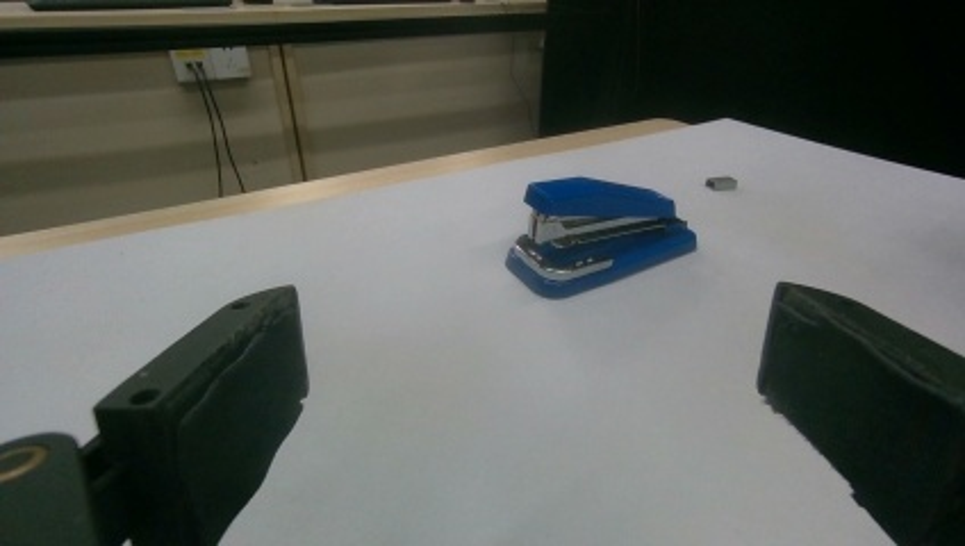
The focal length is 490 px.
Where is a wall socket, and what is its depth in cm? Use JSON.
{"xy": [226, 64], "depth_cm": 124.3}
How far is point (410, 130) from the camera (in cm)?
162.8
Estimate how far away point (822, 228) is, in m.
0.381
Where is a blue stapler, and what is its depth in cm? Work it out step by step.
Position in the image: (608, 230)
Edges: (508, 253), (667, 200)
Apparent span = √((667 - 508)² + (253 - 200)²) = 168 px
Physical span ≈ 11.4 cm
Depth = focal length · physical span / apparent span = 490 · 11.4 / 168 = 33.2 cm
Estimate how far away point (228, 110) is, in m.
1.303
